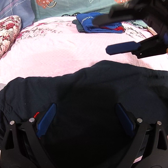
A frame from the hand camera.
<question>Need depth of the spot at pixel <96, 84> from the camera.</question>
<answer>around 123 mm</answer>
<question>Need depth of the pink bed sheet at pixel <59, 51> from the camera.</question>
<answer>around 211 mm</answer>
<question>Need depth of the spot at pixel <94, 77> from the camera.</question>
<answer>around 126 mm</answer>
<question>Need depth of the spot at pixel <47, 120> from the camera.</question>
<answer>around 77 mm</answer>
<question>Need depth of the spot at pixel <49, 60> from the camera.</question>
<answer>around 189 mm</answer>
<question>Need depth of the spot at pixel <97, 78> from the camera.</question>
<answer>around 126 mm</answer>
